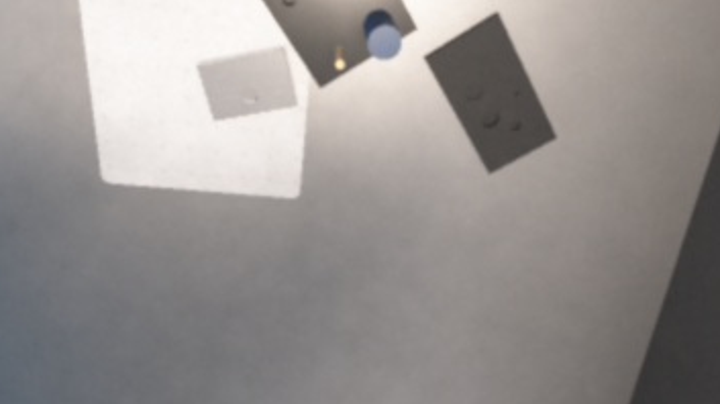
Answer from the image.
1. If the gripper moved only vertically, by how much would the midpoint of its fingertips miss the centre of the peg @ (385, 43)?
~3.8 cm
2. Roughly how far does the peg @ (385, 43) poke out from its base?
~5.9 cm
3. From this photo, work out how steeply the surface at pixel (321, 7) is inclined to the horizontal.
~0°
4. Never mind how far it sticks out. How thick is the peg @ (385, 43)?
~2.5 cm
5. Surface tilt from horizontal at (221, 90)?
~0°
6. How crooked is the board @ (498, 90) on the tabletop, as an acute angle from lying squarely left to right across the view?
~58°
